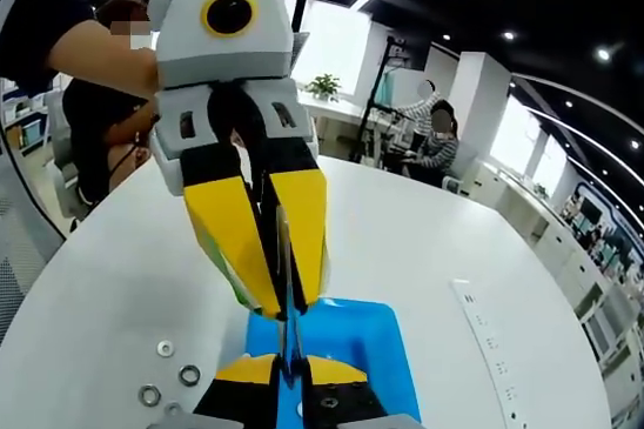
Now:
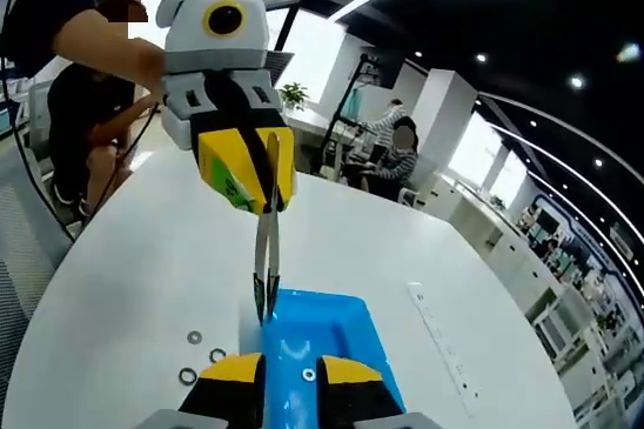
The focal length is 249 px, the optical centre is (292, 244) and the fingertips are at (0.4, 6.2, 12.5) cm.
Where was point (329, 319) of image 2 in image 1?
[352, 332]
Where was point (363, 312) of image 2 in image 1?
[391, 323]
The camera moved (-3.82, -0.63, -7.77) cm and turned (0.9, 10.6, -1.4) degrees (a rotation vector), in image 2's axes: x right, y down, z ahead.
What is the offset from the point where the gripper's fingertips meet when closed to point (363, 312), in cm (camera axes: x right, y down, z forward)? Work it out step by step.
Same point in image 1: (391, 323)
Lens distortion: too large to triangulate
Estimated depth ≈ 28.0 cm
Right of the camera ≈ 8.5 cm
Down from the camera ≈ 8.0 cm
From the fingertips = (right, down, depth) − fingertips = (8.5, 8.0, 28.0) − (0.4, 6.2, 12.5) = (8.1, 1.8, 15.5) cm
Would the fingertips close on that exact spot? no
